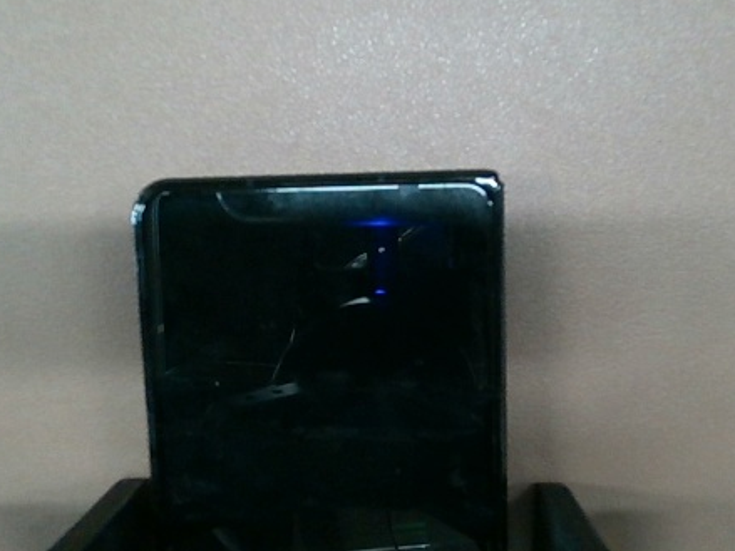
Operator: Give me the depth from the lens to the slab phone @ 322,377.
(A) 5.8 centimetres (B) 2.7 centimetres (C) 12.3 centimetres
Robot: (C) 12.3 centimetres
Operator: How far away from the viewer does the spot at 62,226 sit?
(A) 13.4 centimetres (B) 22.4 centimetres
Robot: (A) 13.4 centimetres
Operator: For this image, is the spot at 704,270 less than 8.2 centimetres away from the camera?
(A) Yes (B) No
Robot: (B) No
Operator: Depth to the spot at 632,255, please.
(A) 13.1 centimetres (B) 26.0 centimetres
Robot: (A) 13.1 centimetres
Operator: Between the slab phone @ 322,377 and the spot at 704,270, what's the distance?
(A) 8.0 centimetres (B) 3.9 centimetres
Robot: (A) 8.0 centimetres
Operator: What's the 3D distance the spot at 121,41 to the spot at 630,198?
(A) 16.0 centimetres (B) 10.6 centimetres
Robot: (B) 10.6 centimetres
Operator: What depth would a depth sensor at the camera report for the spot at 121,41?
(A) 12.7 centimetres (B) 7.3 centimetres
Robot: (A) 12.7 centimetres
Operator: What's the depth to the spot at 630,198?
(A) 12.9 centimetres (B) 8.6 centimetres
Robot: (A) 12.9 centimetres
